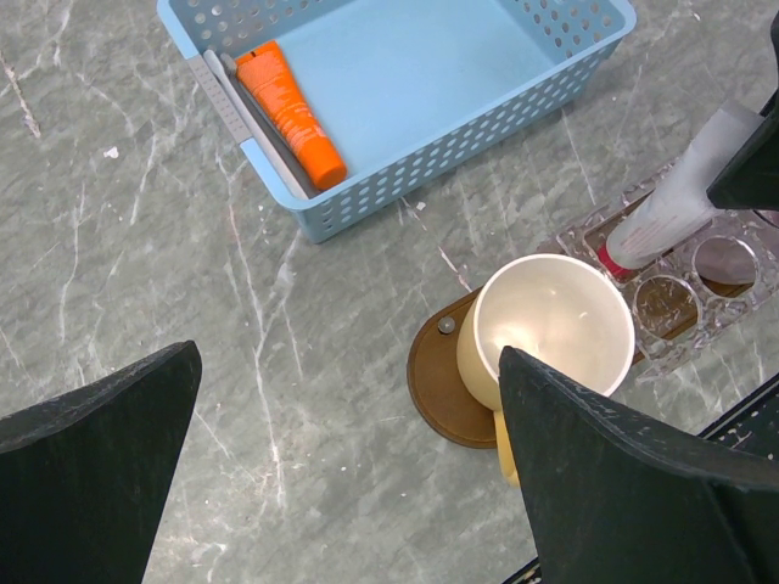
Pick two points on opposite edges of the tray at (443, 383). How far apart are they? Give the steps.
Actual size ≈ 8.9 cm
Edges: (441, 310), (454, 442)
Size in pixels = √((454 - 441)² + (442 - 310)²) = 133 px
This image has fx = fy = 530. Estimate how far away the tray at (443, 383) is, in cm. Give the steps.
Depth = focal length × actual size / size in pixels = 530 × 8.9 / 133 = 35.5 cm
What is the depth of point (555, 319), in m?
0.322
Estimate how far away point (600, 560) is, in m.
0.084
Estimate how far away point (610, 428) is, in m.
0.087
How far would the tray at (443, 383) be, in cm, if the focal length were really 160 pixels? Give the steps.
Depth = focal length × actual size / size in pixels = 160 × 8.9 / 133 = 10.7 cm
